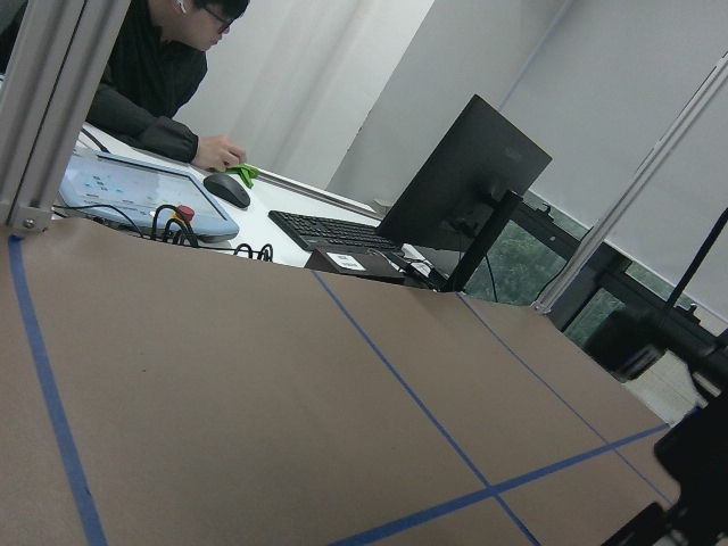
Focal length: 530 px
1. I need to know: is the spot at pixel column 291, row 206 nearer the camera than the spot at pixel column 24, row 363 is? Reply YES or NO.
NO.
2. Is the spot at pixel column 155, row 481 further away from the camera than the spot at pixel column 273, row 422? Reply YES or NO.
NO.
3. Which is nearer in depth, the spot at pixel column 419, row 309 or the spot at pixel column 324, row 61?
The closer one is the spot at pixel column 419, row 309.
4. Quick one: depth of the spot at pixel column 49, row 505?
That's 11.9 in.
